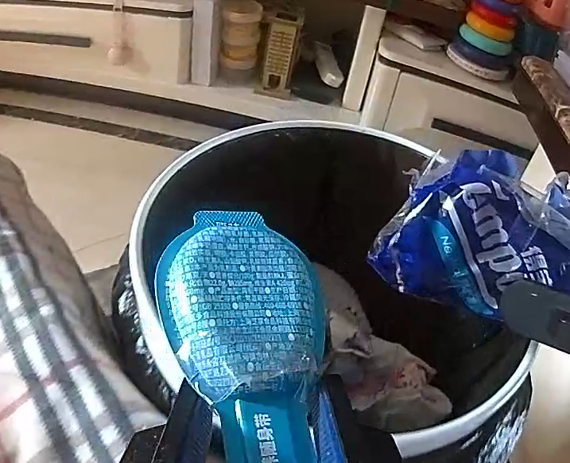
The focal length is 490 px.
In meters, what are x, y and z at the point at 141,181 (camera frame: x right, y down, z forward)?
(-0.307, -0.109, 1.020)

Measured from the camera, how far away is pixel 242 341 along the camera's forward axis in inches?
4.38

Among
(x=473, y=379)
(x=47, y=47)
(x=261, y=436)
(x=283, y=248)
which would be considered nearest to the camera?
(x=261, y=436)

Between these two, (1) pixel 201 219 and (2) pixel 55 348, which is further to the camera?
(2) pixel 55 348

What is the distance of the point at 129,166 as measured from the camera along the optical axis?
104.4 centimetres

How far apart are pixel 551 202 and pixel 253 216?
0.10 meters

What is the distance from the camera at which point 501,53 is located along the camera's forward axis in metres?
0.91

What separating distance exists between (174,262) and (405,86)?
0.96 metres

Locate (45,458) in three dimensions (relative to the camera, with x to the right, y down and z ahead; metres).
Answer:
(-0.088, 0.083, 0.152)

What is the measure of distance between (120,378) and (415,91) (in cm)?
94.2

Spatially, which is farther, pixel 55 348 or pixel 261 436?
pixel 55 348

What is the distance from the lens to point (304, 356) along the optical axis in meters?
0.12

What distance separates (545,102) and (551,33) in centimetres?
35.9

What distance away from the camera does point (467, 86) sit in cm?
94.6

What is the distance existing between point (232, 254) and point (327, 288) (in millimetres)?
222

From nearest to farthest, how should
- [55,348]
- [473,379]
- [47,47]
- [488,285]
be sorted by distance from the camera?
[488,285], [55,348], [473,379], [47,47]

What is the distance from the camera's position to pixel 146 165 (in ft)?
3.46

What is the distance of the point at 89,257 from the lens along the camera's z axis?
86.7cm

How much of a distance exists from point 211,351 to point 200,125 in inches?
44.07

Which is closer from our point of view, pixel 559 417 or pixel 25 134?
pixel 559 417

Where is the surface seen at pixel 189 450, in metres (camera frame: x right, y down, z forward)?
(-0.019, 0.043, 0.089)

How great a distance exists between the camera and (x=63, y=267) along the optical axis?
0.815 ft

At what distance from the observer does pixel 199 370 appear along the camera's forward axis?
108mm
